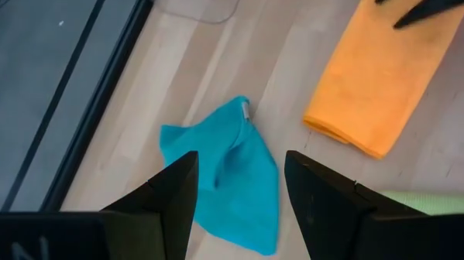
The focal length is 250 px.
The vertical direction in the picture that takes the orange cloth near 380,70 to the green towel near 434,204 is down.
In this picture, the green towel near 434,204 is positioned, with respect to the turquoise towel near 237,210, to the right.
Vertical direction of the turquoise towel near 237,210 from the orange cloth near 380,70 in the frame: down
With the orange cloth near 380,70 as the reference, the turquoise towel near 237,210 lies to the left in the picture.
